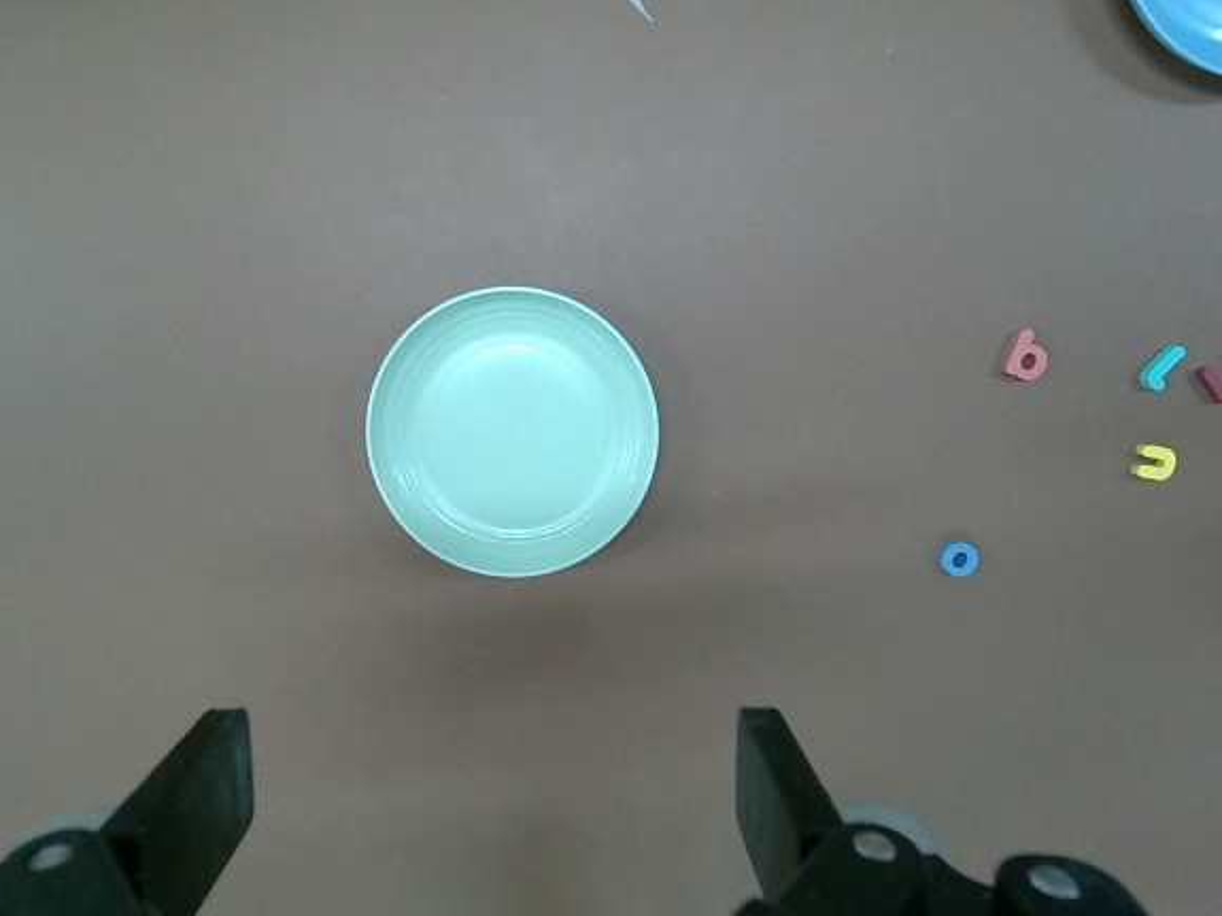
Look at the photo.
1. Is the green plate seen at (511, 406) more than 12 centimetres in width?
yes
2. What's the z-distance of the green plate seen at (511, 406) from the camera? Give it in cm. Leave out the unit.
57.4
